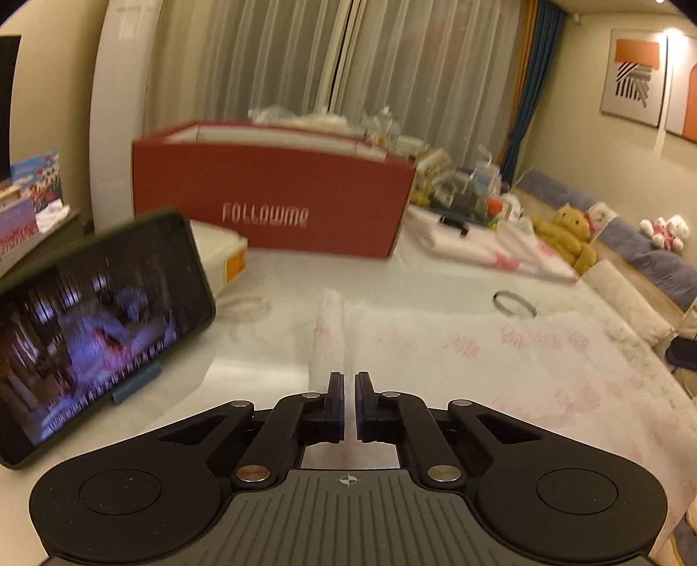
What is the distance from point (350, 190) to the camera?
0.953 feet

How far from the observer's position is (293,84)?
1.797 meters

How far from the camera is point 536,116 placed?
6.389 feet

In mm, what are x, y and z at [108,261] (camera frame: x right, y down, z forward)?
(-119, -20, 128)

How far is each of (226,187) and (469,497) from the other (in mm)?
285

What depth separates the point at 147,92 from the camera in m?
1.522

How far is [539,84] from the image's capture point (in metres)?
1.714

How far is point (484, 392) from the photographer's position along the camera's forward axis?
7.29 inches

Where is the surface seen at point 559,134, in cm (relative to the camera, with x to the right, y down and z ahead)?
(150.9, -119.3, 173.6)

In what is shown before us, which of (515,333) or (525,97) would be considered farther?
(525,97)

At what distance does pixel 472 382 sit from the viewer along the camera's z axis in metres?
0.193

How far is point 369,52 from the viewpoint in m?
1.692

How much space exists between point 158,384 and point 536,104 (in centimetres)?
273.0

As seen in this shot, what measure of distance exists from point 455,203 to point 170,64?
2140 millimetres

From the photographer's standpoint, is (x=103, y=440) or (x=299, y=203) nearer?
(x=103, y=440)

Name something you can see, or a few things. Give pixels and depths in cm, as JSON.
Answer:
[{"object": "flat bag", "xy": [501, 357], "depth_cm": 23.0}, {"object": "table", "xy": [283, 305], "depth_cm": 24.0}, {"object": "red box", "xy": [270, 205], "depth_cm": 28.3}]

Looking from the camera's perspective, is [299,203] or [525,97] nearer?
[299,203]

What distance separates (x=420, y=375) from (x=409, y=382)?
1.0cm
